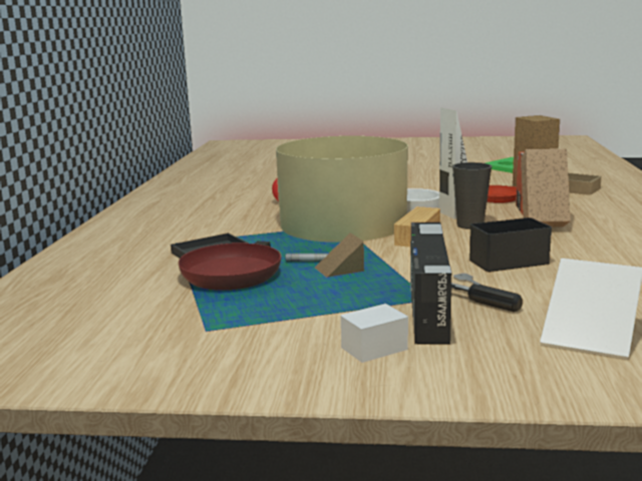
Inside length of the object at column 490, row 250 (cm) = 9.7
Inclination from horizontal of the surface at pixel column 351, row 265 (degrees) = 90
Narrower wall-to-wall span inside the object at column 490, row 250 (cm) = 5.7
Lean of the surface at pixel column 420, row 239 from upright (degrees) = 90
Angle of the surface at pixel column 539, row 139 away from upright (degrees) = 0
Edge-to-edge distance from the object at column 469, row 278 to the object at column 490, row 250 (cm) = 3.2
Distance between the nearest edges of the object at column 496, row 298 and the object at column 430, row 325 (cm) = 0.8
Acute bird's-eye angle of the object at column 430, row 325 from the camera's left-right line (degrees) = 85
